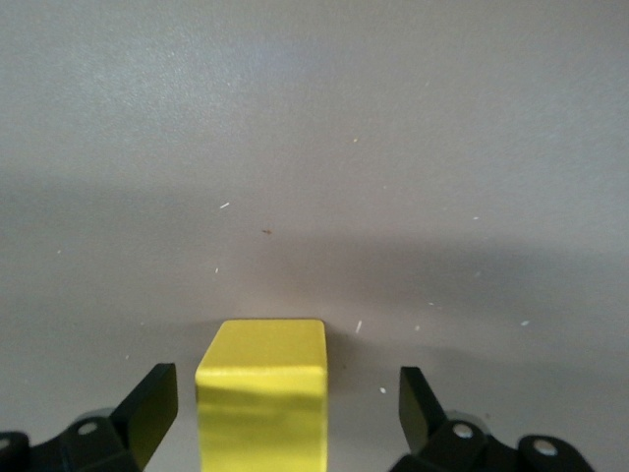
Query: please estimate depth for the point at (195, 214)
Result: The point at (195, 214) appears at a camera distance of 181 millimeters.
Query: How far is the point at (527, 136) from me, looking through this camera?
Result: The picture puts the point at (527, 136) at a depth of 171 millimeters.
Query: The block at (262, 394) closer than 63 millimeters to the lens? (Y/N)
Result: N
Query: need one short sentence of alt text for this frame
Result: A yellow block sits between two black gripper fingers over a grey surface.
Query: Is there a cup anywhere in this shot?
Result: No, no cup in view.
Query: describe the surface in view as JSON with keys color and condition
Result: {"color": "grey", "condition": "mostly bare, with small specks of debris"}
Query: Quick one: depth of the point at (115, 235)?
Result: The camera sees the point at (115, 235) at a depth of 183 millimeters.
